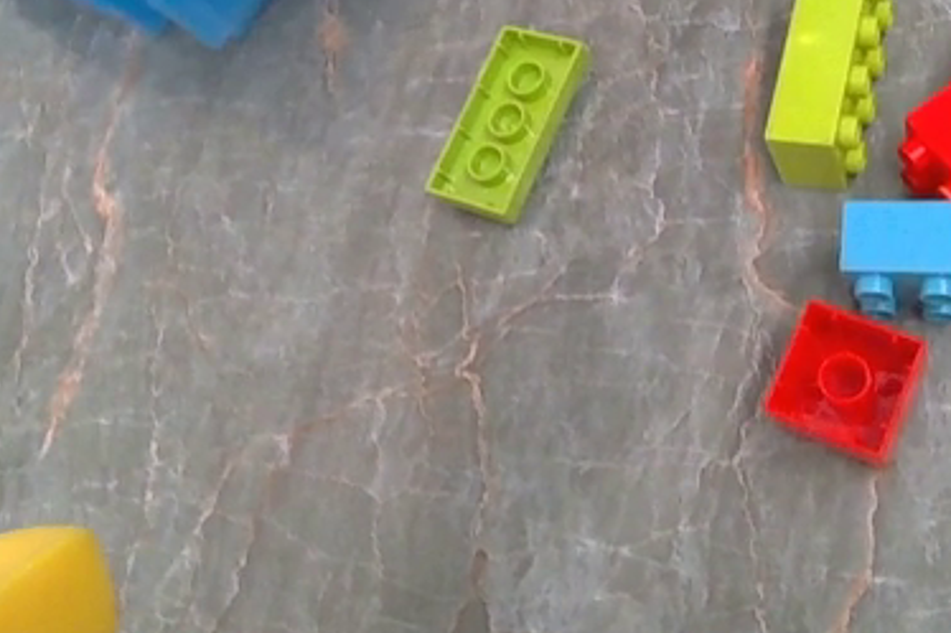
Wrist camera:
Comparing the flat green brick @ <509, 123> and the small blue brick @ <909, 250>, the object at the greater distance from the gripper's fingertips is the flat green brick.
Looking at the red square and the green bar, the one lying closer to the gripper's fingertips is the red square.
